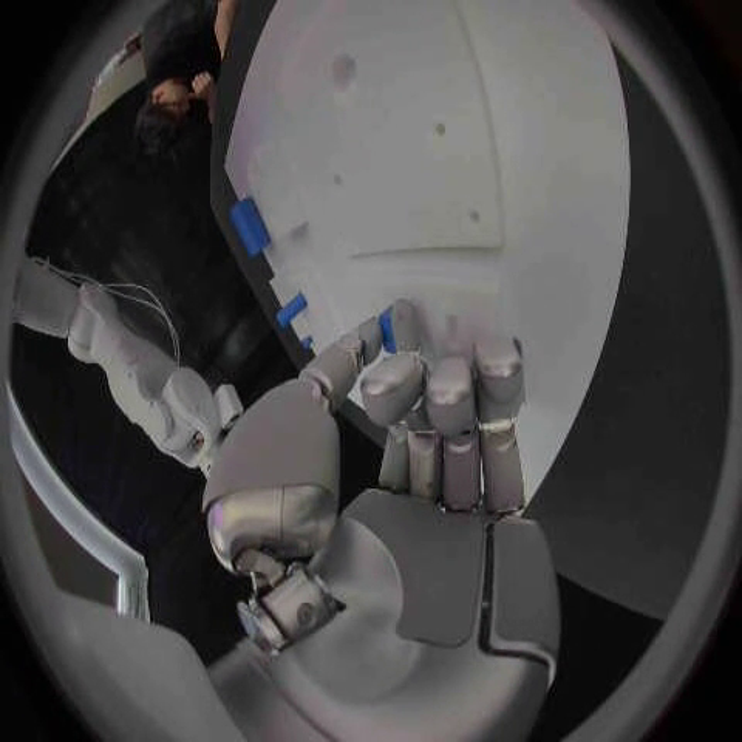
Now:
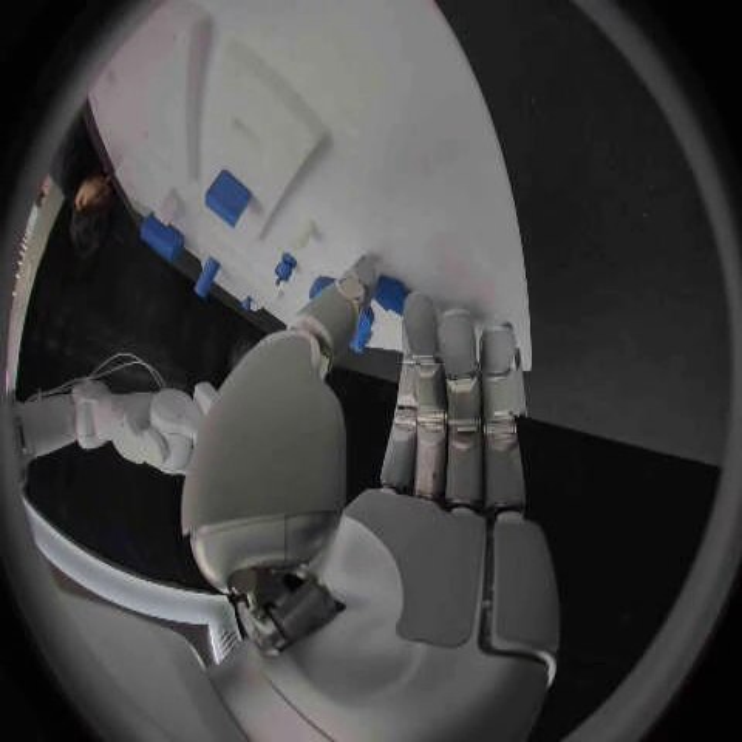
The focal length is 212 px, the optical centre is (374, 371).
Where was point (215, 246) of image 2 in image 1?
[315, 293]
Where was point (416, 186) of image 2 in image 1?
[523, 422]
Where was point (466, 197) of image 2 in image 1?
[542, 441]
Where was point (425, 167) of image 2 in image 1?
[534, 422]
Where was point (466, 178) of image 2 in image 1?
[548, 437]
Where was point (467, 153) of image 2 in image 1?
[556, 432]
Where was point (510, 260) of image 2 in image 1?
[543, 470]
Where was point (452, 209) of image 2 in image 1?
[531, 440]
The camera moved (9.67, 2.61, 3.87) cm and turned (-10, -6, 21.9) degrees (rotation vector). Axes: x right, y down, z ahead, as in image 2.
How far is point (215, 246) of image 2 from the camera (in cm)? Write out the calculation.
In image 1: (315, 293)
Lens distortion: too large to triangulate
Depth by eye ≈ 16.9 cm
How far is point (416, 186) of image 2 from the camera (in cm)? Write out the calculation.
In image 1: (523, 422)
Lens distortion: too large to triangulate
Depth by eye ≈ 7.3 cm
